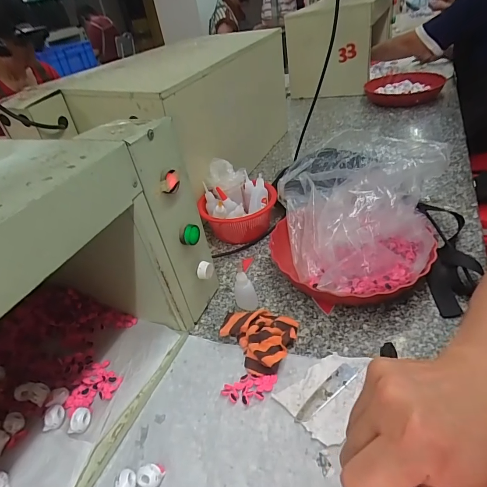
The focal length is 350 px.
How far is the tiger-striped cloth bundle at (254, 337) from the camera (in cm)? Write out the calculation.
Endpoints: (219, 335), (297, 335)
Real size ≈ 10.6 cm
Size in the image = 297 - 219 = 78 px
Distance from the camera = focal length * real size / size in the image = 350 * 10.6 / 78 = 47.6 cm
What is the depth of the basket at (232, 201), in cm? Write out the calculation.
Endpoints: (245, 169), (221, 240)
Real size ≈ 14.4 cm
Size in the image = sqrt((245 - 221)^2 + (240 - 169)^2) = 75 px
Distance from the camera = focal length * real size / size in the image = 350 * 14.4 / 75 = 67.2 cm
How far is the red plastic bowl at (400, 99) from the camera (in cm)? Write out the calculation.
Endpoints: (364, 90), (445, 84)
Real size ≈ 27.2 cm
Size in the image = sqrt((445 - 364)^2 + (90 - 84)^2) = 81 px
Distance from the camera = focal length * real size / size in the image = 350 * 27.2 / 81 = 117.5 cm
